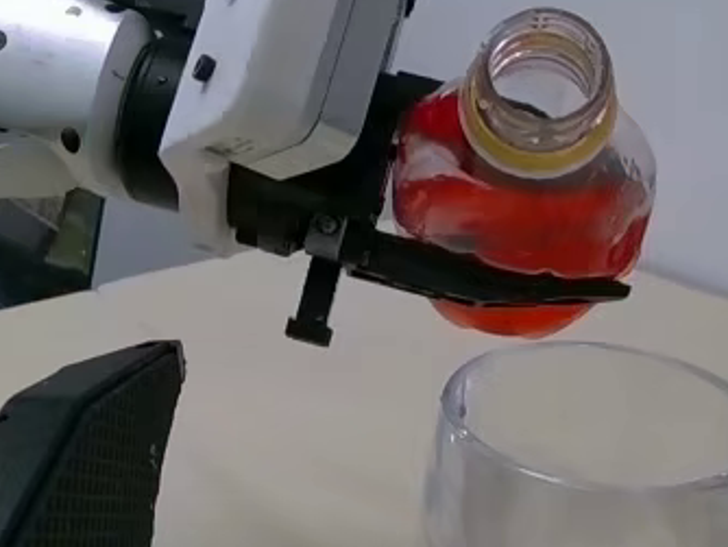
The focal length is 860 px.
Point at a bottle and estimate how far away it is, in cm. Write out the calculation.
Location: (524, 171)
Endpoints: (513, 269), (545, 10)
Size in the image = √((545 - 513)² + (269 - 10)²) = 261 px
Real size ≈ 5.9 cm
Depth = focal length · real size / size in the image = 860 · 5.9 / 261 = 19.4 cm
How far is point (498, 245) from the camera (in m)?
0.200
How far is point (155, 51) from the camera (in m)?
0.227
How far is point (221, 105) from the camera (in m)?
0.174
